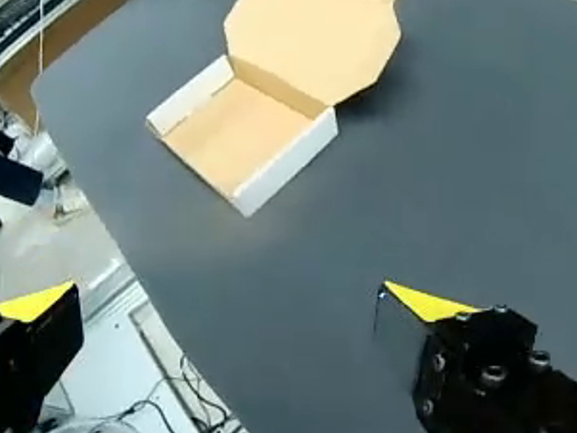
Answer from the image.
Ranking the surface at (336, 242) and the surface at (512, 43) by depth, the farther comes out as the surface at (512, 43).
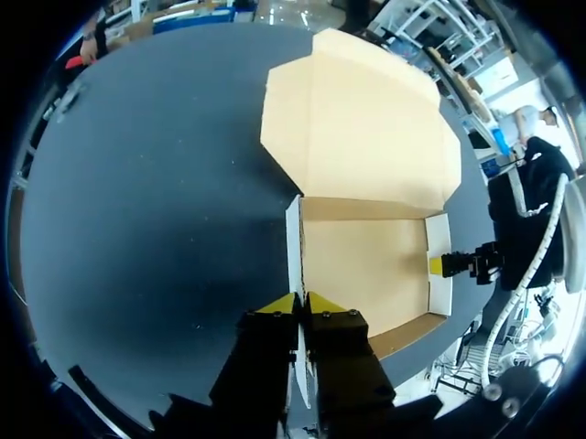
Ranking the surface at (278, 312) and the surface at (217, 178) by depth, the farther comes out as the surface at (217, 178).
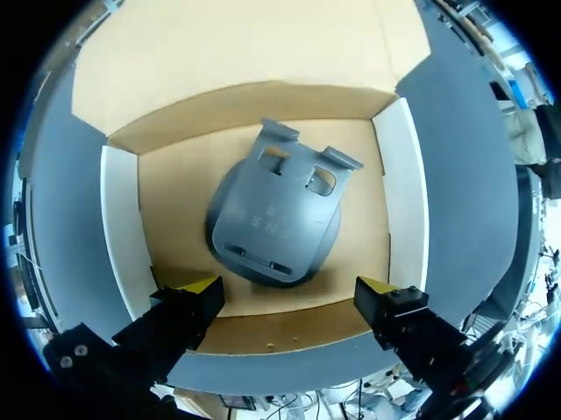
Ranking the surface at (356, 87) and the surface at (146, 288) by depth, the farther comes out as the surface at (146, 288).
